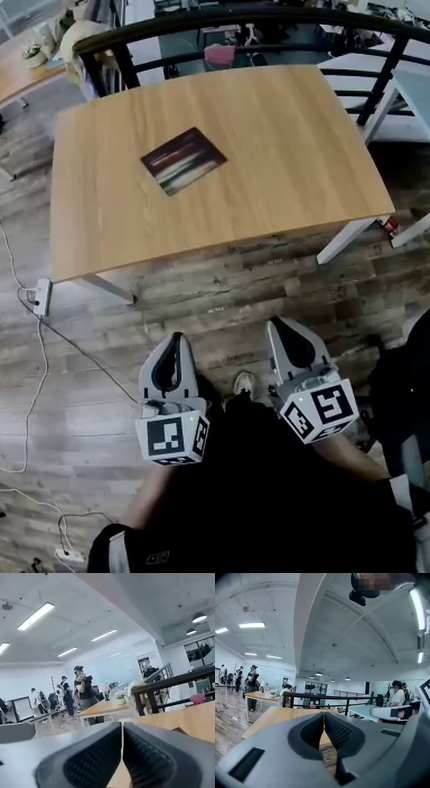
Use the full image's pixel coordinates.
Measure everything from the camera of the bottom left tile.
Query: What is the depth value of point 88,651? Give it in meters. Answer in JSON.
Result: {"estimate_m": 6.68}
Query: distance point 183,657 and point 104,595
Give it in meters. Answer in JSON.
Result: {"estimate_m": 6.01}
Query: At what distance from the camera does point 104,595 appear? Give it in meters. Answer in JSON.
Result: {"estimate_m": 1.48}
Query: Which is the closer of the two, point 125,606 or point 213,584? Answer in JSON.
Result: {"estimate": "point 125,606"}
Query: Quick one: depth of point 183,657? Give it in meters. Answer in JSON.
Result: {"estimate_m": 6.07}
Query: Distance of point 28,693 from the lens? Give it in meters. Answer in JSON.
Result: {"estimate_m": 5.71}
